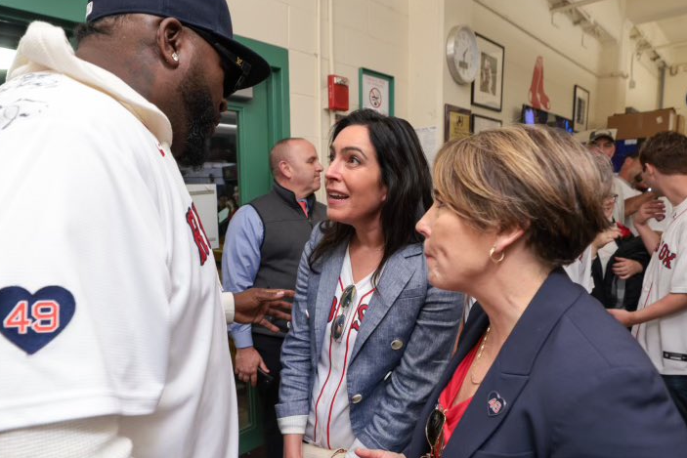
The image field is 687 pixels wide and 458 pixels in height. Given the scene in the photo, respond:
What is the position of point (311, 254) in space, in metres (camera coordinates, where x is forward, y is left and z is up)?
(1.55, 0.11, -0.09)

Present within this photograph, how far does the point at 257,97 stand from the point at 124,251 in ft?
6.98

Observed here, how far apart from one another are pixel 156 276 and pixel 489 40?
14.7ft

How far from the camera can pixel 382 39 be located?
3.22 m

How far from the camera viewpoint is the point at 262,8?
241cm

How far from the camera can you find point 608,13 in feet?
22.8

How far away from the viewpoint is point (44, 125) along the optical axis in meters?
0.52

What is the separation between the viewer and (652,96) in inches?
368

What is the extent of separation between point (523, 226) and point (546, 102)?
18.4 feet

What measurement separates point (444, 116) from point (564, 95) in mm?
3798

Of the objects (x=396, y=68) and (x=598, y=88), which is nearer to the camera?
(x=396, y=68)

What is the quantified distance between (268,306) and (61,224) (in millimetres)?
1153

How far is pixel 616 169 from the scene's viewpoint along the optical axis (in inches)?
259

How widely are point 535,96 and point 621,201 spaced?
6.51 ft

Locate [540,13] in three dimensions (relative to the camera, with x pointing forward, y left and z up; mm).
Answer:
(5573, -2167, 2376)

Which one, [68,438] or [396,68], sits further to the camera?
[396,68]

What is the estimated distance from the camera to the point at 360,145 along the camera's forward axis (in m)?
1.42

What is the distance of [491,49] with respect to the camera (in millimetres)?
4421

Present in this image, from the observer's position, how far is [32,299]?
17.3 inches

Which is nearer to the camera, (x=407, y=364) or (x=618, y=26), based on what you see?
(x=407, y=364)

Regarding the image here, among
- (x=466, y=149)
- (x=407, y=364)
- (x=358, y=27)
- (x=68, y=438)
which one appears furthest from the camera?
(x=358, y=27)

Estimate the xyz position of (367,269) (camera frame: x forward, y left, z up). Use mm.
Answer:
(1380, -68, -120)

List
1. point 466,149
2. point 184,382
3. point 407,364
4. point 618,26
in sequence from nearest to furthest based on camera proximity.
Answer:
point 184,382, point 466,149, point 407,364, point 618,26
